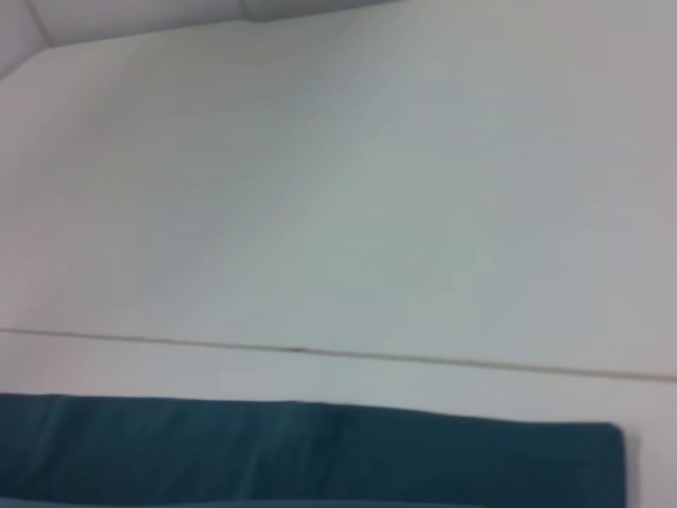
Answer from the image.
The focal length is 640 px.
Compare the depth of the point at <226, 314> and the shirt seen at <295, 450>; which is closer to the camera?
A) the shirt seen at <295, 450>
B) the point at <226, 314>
A)
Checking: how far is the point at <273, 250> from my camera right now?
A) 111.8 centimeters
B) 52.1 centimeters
B)
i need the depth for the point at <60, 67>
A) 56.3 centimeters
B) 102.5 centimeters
B)
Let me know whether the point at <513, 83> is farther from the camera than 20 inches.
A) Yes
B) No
A)
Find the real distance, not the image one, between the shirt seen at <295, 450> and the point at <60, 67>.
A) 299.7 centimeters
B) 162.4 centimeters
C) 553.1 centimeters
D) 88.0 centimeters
D)
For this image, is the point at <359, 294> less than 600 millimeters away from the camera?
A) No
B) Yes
B)
